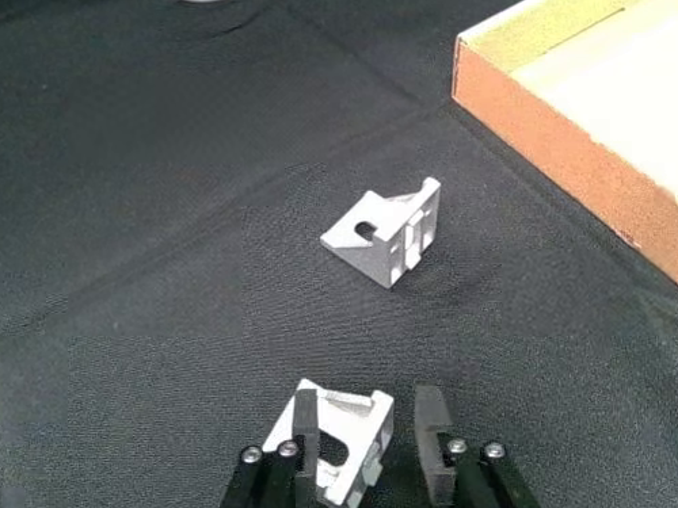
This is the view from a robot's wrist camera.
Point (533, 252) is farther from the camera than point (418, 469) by 45 millimeters.
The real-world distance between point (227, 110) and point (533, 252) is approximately 183 millimeters.
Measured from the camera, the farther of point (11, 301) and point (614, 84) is point (614, 84).
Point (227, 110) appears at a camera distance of 302 millimeters.
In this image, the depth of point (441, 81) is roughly 301 millimeters.
